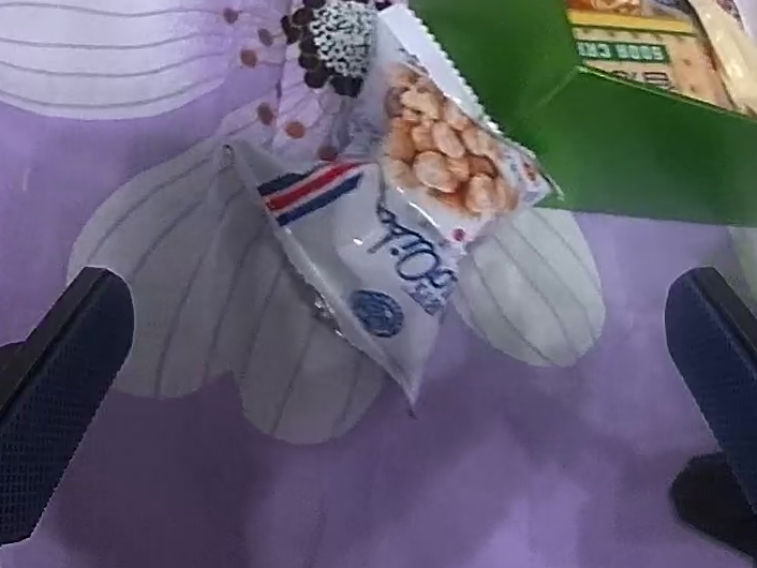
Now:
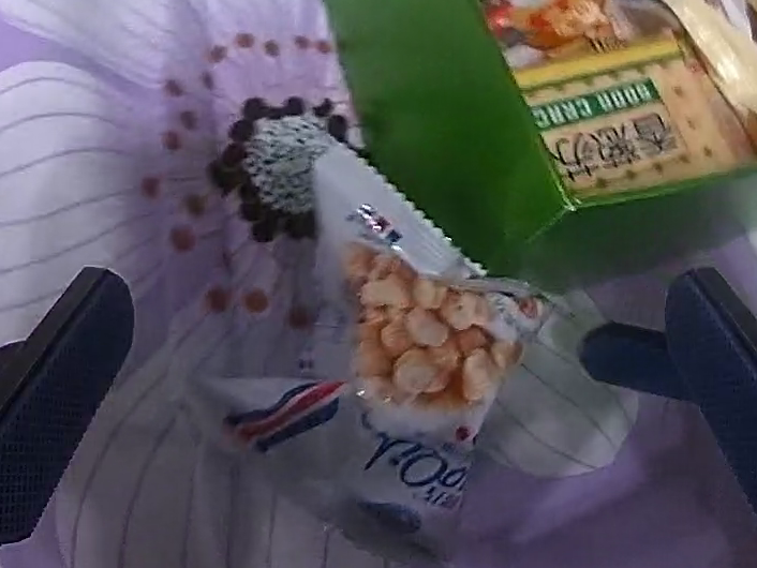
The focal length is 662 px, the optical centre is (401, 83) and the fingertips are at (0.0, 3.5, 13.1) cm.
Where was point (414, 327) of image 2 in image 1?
[438, 136]
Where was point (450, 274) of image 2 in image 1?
[473, 116]
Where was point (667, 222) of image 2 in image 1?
[662, 150]
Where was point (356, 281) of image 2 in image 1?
[398, 89]
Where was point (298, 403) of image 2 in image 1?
[326, 174]
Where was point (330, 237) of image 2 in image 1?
[380, 64]
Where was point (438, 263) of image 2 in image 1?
[464, 107]
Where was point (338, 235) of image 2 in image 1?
[388, 60]
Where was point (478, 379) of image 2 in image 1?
[481, 197]
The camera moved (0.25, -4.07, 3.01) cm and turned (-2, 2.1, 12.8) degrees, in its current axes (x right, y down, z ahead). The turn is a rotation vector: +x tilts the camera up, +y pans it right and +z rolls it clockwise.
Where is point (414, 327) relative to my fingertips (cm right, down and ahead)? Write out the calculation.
Same point in image 1: (438, 136)
Lens distortion: small
With the camera's turn undone = (438, 136) rotated by (2, -2.1, -12.8) degrees = (422, 106)
Shift in y = 106 - 327 = -221 px
Pixels from centre = 106 - 83 = 23 px
Depth = (focal length · move down - pixels from centre · move ahead) / shift = (662 · (-4.07) - 23 · 3.01) / (-221) = (-2694.34 - 69.23) / (-221) = -2763.57 / (-221) = 12.5 cm
Right of the camera ≈ 0.3 cm
Down from the camera ≈ 4.8 cm
Offset = (right, down, depth) - fingertips = (0.3, 4.8, 12.5) - (0.0, 3.5, 13.1) = (0.3, 1.3, -0.6) cm
Would the fingertips close on that exact spot? maybe
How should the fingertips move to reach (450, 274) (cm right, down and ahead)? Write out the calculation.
Same point in image 1: (473, 116)
Lens distortion: small
With the camera's turn undone = (473, 116) rotated by (2, -2.1, -12.8) degrees = (452, 79)
Shift in y = 79 - 274 = -195 px
Pixels from centre = 79 - 83 = -4 px
Depth = (focal length · move down - pixels from centre · move ahead) / shift = (662 · (-4.07) - (-4) · 3.01) / (-195) = (-2694.34 - (-12.04)) / (-195) = -2682.3 / (-195) = 13.8 cm
Right of the camera ≈ 1.1 cm
Down from the camera ≈ 4.1 cm
Offset = (right, down, depth) - fingertips = (1.1, 4.1, 13.8) - (0.0, 3.5, 13.1) = (1.1, 0.6, 0.7) cm
Would the fingertips close on that exact spot? yes
